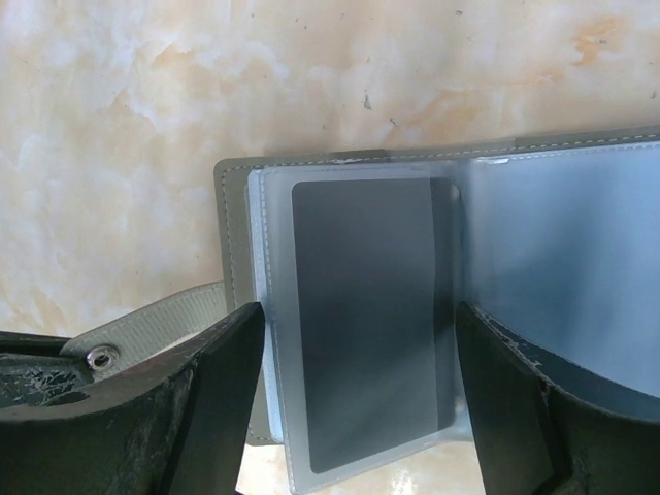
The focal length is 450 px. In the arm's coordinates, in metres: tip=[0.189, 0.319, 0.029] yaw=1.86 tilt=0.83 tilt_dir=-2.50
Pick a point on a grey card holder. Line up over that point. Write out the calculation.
Grey card holder: at (576, 231)
Where the gripper would land: (360, 312)
Gap right in the picture ≈ 0.065 m
Gap up in the picture ≈ 0.028 m
Picture right, in the arm's axes = (cos(yaw), sin(yaw)) = (cos(1.86), sin(1.86)) = (-0.285, 0.958)
Picture up, in the arm's axes = (-sin(yaw), cos(yaw)) = (-0.958, -0.285)
Move = gap right × picture right + gap up × picture up = 0.065 × (-0.285, 0.958) + 0.028 × (-0.958, -0.285) = (-0.045, 0.054) m
Target = tip + move = (0.189, 0.319) + (-0.045, 0.054) = (0.144, 0.373) m
Distance to move = √((-0.045)² + 0.054²) = 0.070 m
Already lined up (within 0.02 m)? 0.070 ≥ 0.02, so no
